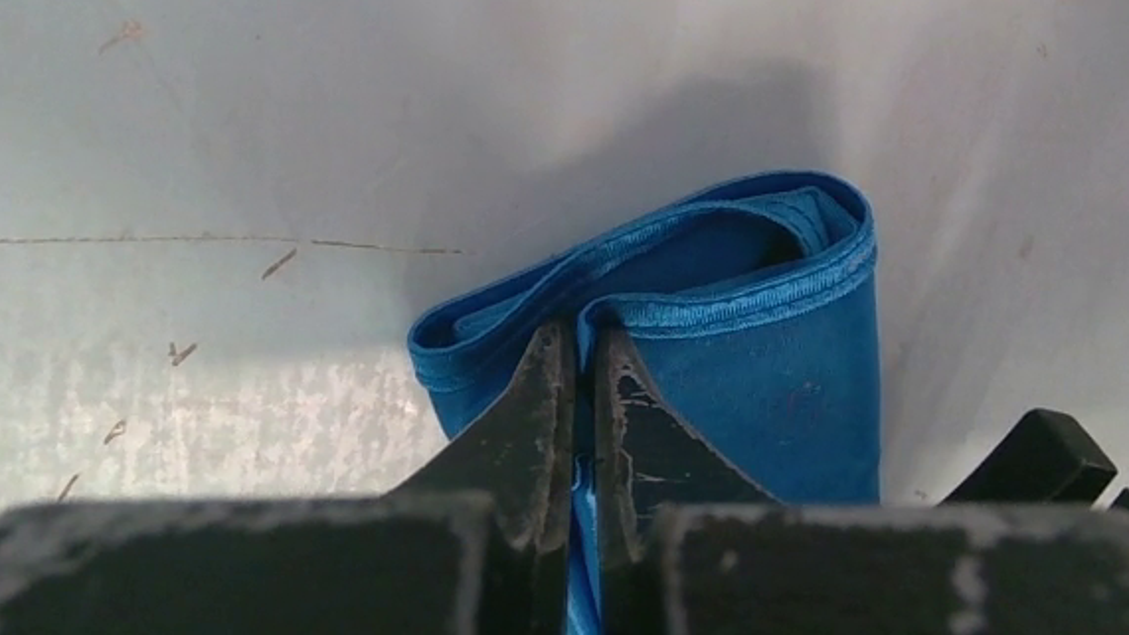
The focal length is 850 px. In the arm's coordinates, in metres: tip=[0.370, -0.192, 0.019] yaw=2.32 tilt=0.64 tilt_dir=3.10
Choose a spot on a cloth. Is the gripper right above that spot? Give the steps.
Cloth: pixel (734, 277)
Going straight down, the gripper lands at: (569, 323)
Offset right in the picture ≈ 0.026 m
Offset up in the picture ≈ 0.010 m
Picture right, in the arm's axes = (cos(yaw), sin(yaw)) = (cos(2.32), sin(2.32)) = (-0.681, 0.732)
Picture up, in the arm's axes = (-sin(yaw), cos(yaw)) = (-0.732, -0.681)
Move = offset right × picture right + offset up × picture up = 0.026 × (-0.681, 0.732) + 0.010 × (-0.732, -0.681) = (-0.025, 0.012) m
Goal = tip + move = (0.370, -0.192) + (-0.025, 0.012) = (0.345, -0.180) m
Length of the move = √((-0.025)² + 0.012²) = 0.028 m
Lined up (within 0.02 m)? 0.028 ≥ 0.02, so no
